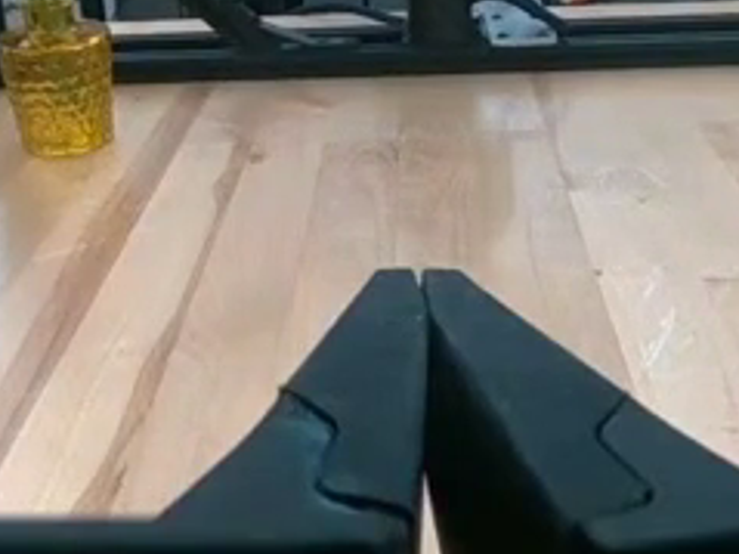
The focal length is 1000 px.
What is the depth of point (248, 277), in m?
0.48
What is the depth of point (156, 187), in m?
0.59
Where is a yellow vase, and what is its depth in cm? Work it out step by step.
Position in the image: (54, 54)
Opposite edges: (51, 2), (58, 156)
Size in pixels = sqrt((58 - 51)^2 + (156 - 2)^2) = 154 px
Physical size ≈ 9.9 cm
Distance from the camera = focal length * physical size / size in pixels = 1000 * 9.9 / 154 = 64.3 cm
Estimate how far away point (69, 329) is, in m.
0.45
